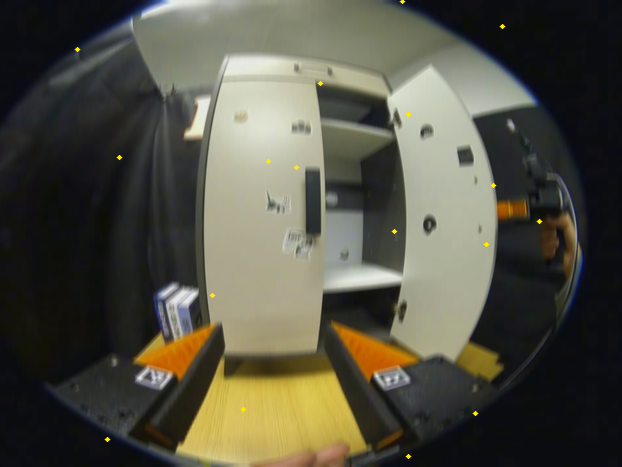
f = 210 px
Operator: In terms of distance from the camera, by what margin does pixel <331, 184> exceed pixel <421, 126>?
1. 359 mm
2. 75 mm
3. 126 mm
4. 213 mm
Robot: 1
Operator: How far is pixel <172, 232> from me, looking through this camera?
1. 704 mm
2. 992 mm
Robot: 1
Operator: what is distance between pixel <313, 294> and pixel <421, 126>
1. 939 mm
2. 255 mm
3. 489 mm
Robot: 3
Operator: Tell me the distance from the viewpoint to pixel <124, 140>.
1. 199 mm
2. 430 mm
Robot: 2
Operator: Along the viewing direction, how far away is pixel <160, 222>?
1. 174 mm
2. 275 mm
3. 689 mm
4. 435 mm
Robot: 3
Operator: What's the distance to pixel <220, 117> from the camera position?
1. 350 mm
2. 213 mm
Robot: 1
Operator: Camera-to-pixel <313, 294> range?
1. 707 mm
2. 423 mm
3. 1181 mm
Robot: 2
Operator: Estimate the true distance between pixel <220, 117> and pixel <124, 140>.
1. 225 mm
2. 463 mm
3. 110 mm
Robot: 2
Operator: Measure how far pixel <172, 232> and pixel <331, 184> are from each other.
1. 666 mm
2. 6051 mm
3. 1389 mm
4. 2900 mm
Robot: 1
